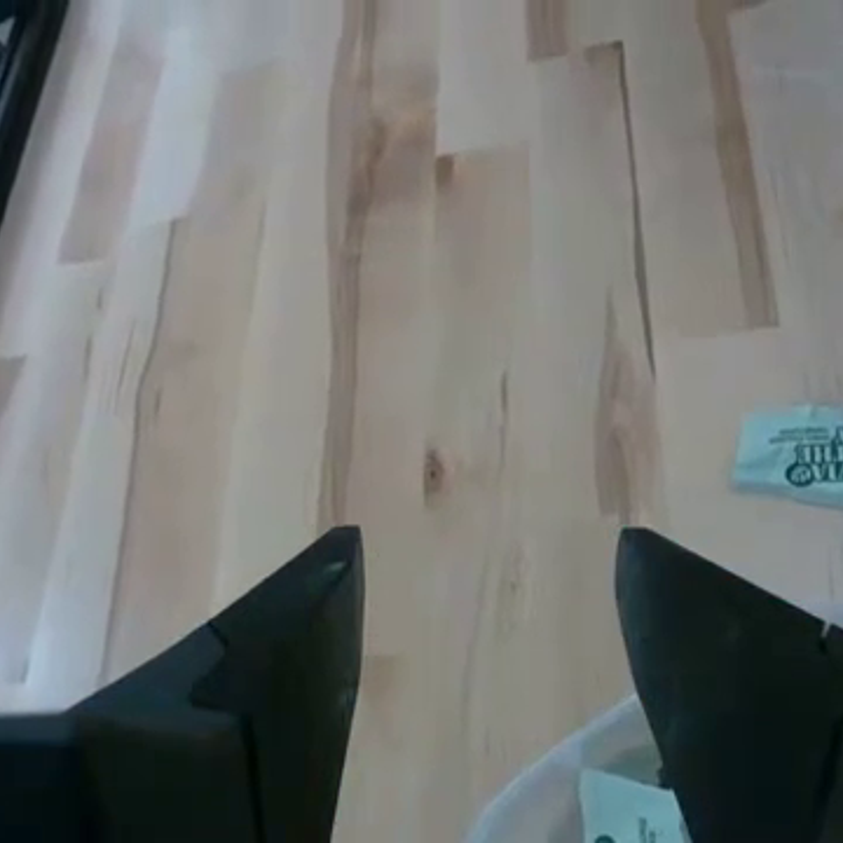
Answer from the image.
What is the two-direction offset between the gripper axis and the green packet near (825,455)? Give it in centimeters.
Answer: 11.7 centimeters right and 3.4 centimeters down
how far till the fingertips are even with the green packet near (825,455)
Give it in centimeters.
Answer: around 12.6 centimeters
